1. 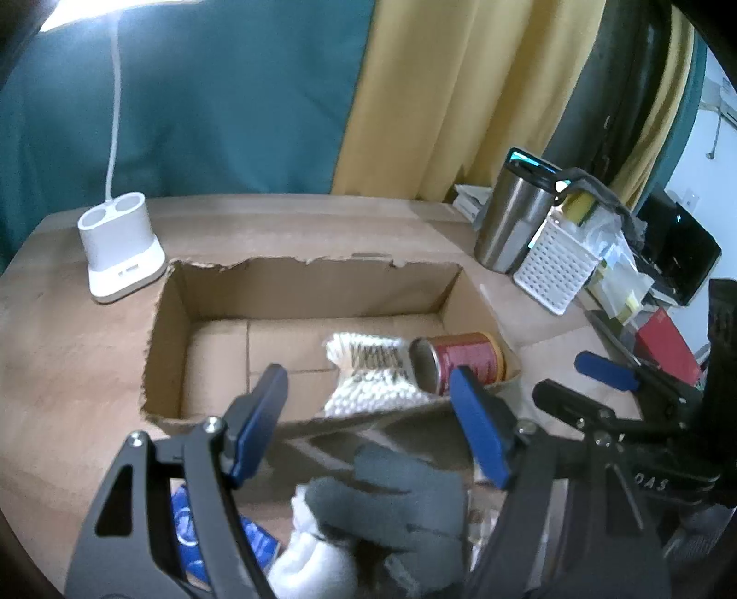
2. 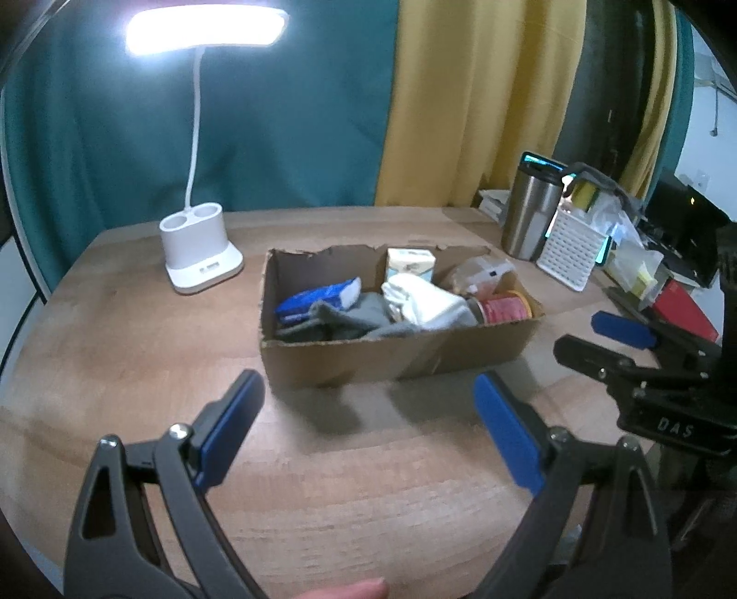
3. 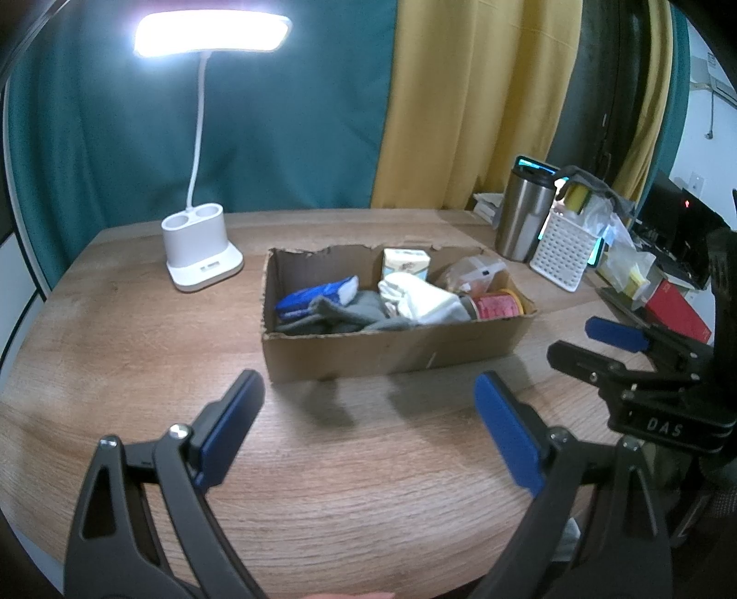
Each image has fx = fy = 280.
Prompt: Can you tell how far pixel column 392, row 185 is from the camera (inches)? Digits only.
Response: 21.3

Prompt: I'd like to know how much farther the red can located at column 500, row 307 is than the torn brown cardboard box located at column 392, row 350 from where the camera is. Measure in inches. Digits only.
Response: 1.4

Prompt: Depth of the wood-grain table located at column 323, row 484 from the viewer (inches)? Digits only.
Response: 6.8

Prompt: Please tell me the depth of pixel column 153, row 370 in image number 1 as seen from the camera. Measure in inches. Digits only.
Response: 5.2

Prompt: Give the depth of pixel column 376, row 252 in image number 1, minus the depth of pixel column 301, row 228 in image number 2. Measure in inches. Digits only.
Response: -3.2

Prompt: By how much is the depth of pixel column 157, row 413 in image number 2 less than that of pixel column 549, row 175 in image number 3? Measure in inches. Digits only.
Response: 7.5

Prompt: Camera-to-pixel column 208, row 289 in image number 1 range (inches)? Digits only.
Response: 8.0

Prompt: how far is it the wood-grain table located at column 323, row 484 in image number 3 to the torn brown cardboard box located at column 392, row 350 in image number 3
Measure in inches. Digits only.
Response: 4.7

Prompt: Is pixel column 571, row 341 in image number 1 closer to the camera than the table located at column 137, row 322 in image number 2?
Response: No.

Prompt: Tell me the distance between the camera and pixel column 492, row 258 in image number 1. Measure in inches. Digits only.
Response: 15.5

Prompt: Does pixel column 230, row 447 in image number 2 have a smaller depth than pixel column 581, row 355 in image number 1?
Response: Yes.

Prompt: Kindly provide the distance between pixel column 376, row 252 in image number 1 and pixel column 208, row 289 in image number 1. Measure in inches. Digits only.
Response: 8.9

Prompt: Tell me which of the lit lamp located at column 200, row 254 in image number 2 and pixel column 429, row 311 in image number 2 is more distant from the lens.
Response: lit lamp located at column 200, row 254 in image number 2

